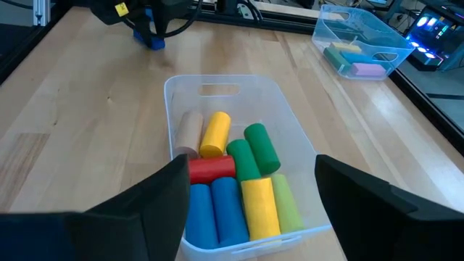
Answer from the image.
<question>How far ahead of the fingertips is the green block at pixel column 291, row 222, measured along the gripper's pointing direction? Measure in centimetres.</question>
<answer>8.6 centimetres</answer>
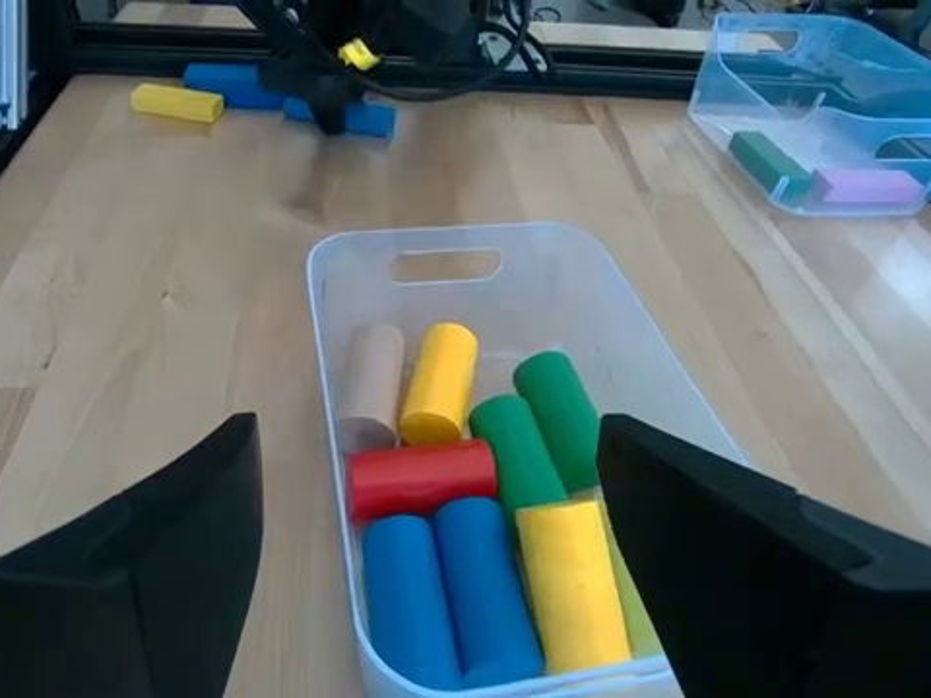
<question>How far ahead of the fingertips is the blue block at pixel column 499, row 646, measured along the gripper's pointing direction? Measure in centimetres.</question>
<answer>6.8 centimetres</answer>
